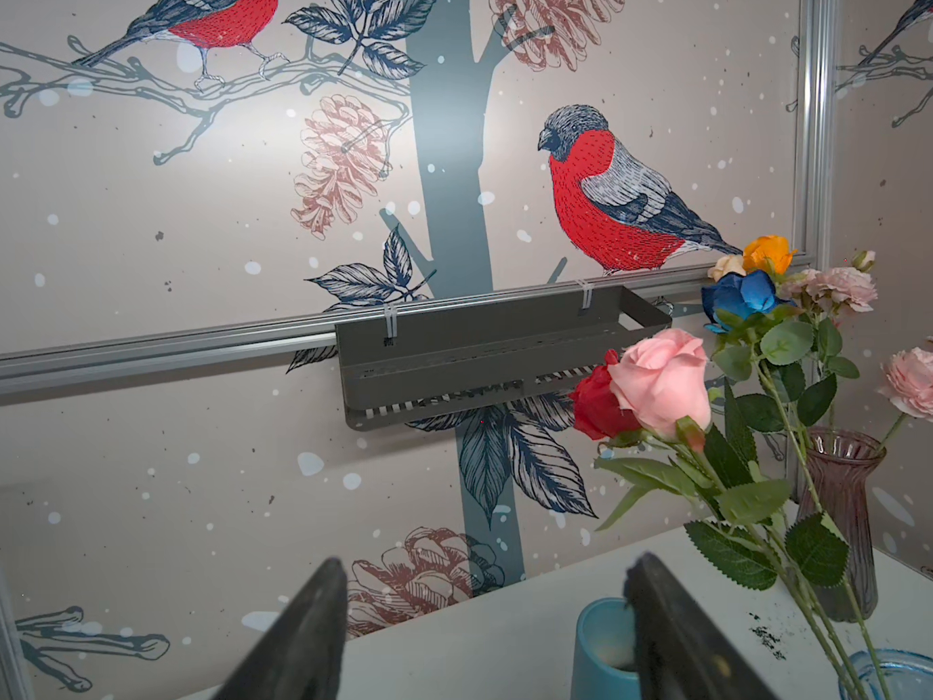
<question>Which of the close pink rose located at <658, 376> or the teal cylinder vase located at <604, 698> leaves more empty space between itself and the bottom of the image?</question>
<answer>The close pink rose.</answer>
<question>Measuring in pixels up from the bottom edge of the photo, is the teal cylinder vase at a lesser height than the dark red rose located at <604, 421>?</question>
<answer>Yes.</answer>
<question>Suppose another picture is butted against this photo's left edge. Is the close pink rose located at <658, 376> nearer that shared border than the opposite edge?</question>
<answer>No.</answer>
